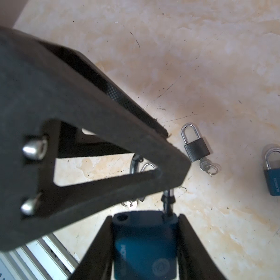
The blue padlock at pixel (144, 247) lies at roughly 8.0 cm from the camera.
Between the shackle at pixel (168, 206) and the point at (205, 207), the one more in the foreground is the shackle at pixel (168, 206).
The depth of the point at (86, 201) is 6.4 cm.
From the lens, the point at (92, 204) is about 6.5 cm away.
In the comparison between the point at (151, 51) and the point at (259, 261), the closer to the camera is the point at (259, 261).
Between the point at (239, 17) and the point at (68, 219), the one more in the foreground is the point at (68, 219).
